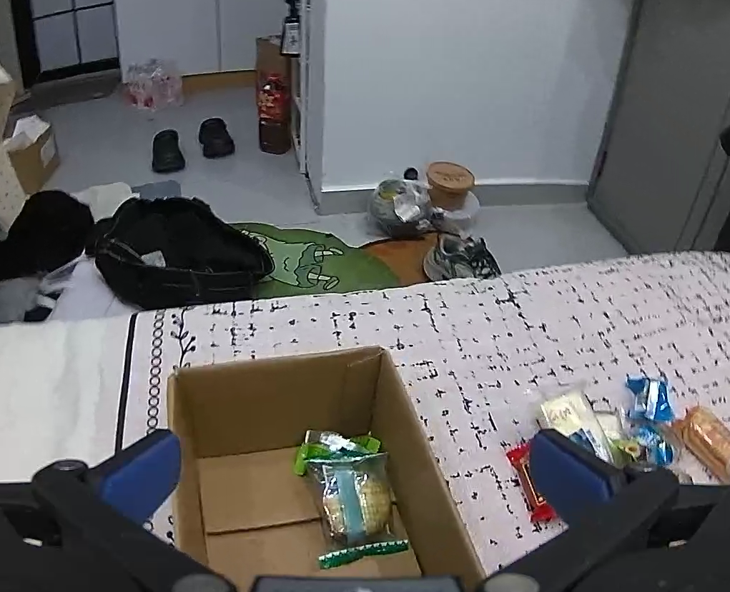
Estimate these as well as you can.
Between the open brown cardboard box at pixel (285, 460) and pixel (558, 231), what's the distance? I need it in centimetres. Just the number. 141.7
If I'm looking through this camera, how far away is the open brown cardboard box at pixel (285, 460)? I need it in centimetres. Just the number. 40.5
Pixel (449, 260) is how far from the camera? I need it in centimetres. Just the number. 125.8
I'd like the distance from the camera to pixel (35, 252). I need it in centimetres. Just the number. 115.0
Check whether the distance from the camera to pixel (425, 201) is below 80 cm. no
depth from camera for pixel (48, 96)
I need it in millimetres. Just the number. 2375
